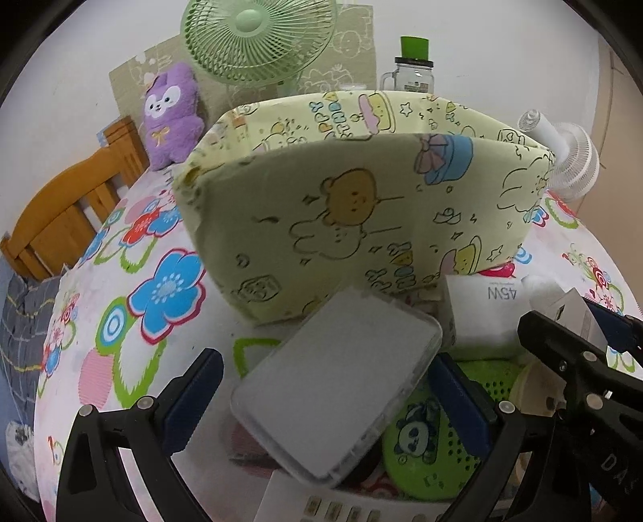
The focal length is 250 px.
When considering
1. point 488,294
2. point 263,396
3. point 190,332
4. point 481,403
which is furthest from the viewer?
point 190,332

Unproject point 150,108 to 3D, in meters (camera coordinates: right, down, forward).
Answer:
(-0.339, -0.336, 0.300)

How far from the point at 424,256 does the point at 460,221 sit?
28 millimetres

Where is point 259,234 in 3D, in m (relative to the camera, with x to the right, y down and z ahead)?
(-0.025, -0.018, 0.093)

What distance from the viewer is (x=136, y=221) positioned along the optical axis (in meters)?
0.260

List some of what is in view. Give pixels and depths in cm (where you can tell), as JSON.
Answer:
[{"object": "white remote", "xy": [322, 506]}, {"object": "wooden chair", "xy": [68, 213]}, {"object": "clear plastic case", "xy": [336, 393]}, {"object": "green panda disc", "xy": [433, 434], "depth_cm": 9.1}]

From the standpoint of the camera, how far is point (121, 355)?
0.451ft

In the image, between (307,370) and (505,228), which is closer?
(307,370)

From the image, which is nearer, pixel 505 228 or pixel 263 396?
pixel 263 396

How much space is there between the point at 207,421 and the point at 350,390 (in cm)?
8.7

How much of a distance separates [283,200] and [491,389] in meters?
0.135

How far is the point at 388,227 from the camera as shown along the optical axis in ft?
0.339

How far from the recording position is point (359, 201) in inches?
3.52

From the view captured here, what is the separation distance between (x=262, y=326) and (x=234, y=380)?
3.8 centimetres

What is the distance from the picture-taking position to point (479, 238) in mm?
120

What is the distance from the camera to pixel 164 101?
0.980 ft

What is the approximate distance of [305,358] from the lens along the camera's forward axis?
3.79 inches

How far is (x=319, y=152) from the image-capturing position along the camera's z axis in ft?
0.239
